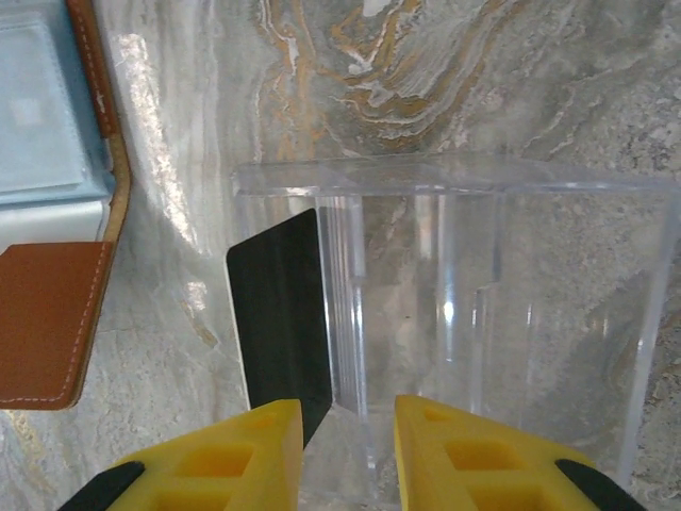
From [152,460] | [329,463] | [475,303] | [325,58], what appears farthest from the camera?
[329,463]

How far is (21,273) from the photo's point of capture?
149 mm

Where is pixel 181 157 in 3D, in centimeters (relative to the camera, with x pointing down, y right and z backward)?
(-3.7, -6.1, -15.6)

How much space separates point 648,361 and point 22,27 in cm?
25.3

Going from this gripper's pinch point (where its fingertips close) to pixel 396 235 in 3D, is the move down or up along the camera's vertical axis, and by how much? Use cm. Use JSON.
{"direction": "up", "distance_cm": 4.3}

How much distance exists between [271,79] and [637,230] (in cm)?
13.9

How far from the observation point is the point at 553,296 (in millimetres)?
157

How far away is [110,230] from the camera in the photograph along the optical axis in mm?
153

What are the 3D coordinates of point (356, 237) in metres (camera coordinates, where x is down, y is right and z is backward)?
(-0.007, 0.006, -0.157)

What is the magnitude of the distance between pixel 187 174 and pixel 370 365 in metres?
0.106

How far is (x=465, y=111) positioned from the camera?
14.0 centimetres

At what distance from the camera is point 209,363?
0.184m

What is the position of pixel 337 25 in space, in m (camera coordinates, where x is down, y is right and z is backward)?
(-0.076, -0.001, -0.136)

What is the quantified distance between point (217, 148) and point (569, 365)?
161 mm

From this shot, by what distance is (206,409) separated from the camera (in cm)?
19.3

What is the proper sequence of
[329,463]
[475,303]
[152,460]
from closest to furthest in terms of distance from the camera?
[152,460] → [475,303] → [329,463]

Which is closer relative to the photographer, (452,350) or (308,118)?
(308,118)

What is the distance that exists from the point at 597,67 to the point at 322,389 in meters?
0.146

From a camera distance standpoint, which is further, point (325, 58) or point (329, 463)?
point (329, 463)

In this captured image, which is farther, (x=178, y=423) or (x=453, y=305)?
(x=178, y=423)

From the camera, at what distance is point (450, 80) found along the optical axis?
0.451 feet

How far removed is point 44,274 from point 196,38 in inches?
3.91

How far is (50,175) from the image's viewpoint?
0.147 meters

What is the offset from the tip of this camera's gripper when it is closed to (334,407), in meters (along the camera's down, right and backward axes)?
(0.031, -0.004, -0.089)

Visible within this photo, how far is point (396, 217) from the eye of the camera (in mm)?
154

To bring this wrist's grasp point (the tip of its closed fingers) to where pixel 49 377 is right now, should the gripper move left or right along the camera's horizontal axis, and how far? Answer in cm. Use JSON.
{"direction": "left", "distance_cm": 9.4}

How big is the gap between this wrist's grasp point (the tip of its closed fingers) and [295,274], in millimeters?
57
